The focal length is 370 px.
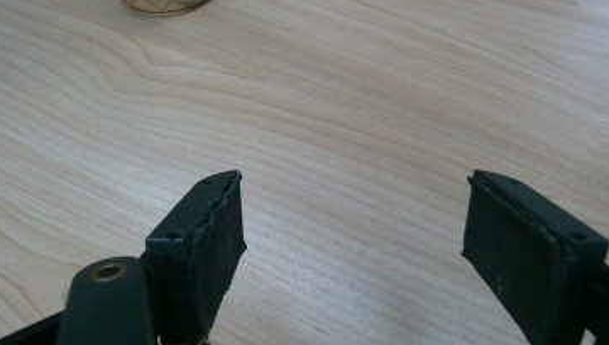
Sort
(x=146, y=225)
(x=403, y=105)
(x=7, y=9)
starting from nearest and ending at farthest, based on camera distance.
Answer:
1. (x=146, y=225)
2. (x=403, y=105)
3. (x=7, y=9)

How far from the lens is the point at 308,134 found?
183 mm

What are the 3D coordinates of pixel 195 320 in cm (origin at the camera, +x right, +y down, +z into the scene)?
(-2.1, 2.9, 7.2)

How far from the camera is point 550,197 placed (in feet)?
0.526

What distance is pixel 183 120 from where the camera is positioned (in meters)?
0.191

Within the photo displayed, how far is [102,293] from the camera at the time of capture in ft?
0.203

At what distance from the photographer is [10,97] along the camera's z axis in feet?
0.668

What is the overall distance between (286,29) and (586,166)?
0.579 feet

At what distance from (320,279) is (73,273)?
0.329 feet

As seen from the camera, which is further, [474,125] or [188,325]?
[474,125]

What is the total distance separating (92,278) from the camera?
0.217 feet

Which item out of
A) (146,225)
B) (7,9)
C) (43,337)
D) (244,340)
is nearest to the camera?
(43,337)

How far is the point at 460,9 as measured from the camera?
0.228 meters

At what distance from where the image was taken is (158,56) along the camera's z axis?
215 mm

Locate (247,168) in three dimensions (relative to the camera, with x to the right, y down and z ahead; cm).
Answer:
(-2.6, -0.2, 17.5)

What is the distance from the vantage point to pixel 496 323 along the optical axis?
0.135 meters

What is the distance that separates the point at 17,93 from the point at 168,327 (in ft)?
0.651

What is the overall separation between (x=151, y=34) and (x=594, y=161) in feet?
0.823

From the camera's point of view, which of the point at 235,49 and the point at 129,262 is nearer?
the point at 129,262

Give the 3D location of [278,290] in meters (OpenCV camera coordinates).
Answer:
(-0.010, 0.046, 0.146)

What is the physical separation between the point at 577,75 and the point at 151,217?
0.767 ft

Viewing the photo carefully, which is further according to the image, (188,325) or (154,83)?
(154,83)
